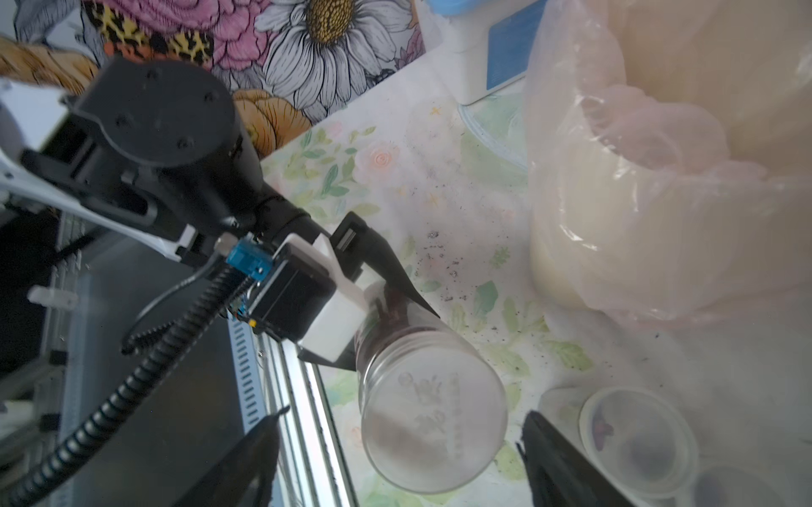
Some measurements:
- What is the forward (approach-axis) distance from the jaw tips to the lid near (435, 405)?
- 1.5 cm.
- left or right for the lid near (435, 405)
- Right.
